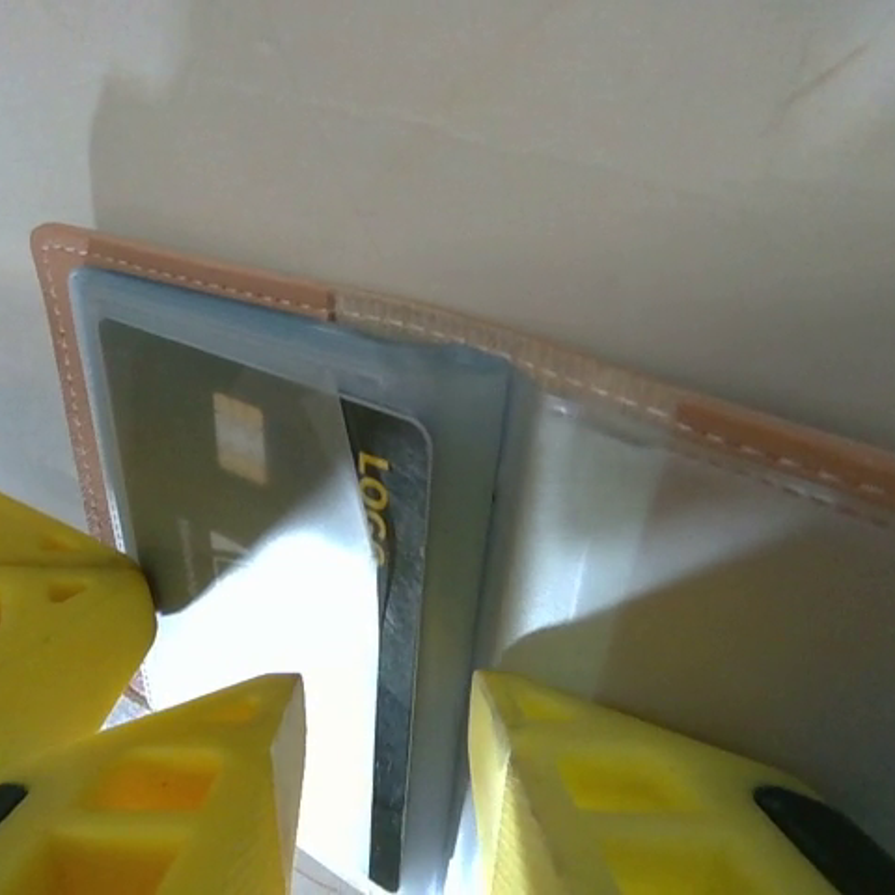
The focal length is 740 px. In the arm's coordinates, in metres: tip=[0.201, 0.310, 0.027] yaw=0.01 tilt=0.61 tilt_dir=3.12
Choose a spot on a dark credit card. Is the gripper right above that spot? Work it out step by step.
Dark credit card: pixel (392, 541)
Spot straight below the gripper: (396, 702)
Error right in the image ≈ -0.001 m
Error up in the image ≈ 0.025 m
Image right, in the arm's axes = (cos(yaw), sin(yaw)) = (cos(0.01), sin(0.01)) = (1.000, 0.010)
Image up, in the arm's axes = (-sin(yaw), cos(yaw)) = (-0.010, 1.000)
Move = error right × image right + error up × image up = -0.001 × (1.000, 0.010) + 0.025 × (-0.010, 1.000) = (-0.001, 0.025) m
Goal = tip + move = (0.201, 0.310) + (-0.001, 0.025) = (0.200, 0.335) m
Length of the move = √((-0.001)² + 0.025²) = 0.025 m
Lined up (within 0.02 m)? 0.025 ≥ 0.02, so no
